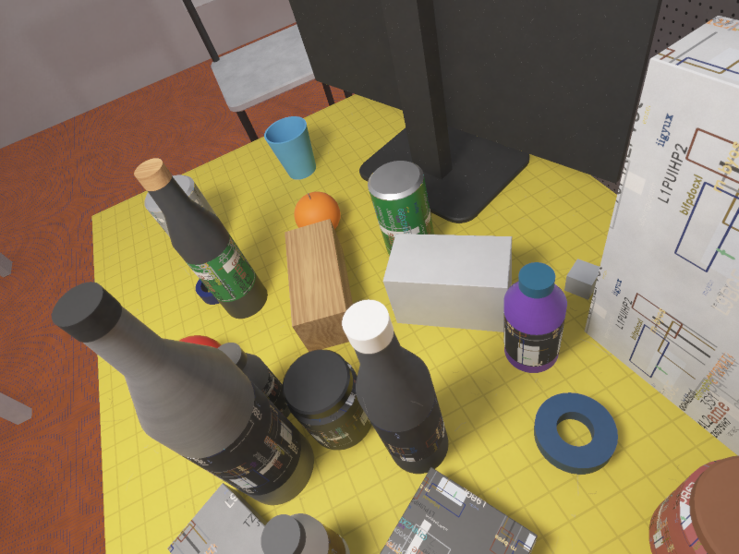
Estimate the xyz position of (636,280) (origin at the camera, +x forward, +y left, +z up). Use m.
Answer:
(0.387, -0.220, -0.003)

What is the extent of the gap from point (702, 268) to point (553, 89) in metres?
0.250

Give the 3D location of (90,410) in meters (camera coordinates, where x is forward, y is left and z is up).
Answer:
(1.506, 0.896, -0.428)

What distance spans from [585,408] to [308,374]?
0.259m

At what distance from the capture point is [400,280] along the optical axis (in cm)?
49.3

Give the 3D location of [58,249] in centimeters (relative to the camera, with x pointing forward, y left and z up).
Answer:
(208.3, 137.9, 12.1)

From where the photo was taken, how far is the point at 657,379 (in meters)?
0.440

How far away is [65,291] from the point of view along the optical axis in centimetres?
189.8

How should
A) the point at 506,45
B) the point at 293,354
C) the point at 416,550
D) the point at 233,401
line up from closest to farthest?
the point at 233,401 → the point at 416,550 → the point at 506,45 → the point at 293,354

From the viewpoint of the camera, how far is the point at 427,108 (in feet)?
1.977

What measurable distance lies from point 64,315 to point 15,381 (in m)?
1.804

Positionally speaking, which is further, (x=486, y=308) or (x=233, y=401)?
(x=486, y=308)

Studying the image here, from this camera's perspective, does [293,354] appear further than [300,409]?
Yes

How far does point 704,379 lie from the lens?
15.14 inches

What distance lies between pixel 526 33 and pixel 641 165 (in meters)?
0.222

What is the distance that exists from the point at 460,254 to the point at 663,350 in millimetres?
202

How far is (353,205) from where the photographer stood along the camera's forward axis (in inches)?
28.00

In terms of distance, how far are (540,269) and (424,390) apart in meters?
0.153

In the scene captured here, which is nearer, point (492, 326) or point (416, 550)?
point (416, 550)

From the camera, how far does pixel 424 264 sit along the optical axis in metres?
0.499

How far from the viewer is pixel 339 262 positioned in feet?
1.903

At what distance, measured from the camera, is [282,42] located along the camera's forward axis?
1.782 m

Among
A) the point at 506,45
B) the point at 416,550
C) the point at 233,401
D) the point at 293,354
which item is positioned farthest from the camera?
the point at 293,354
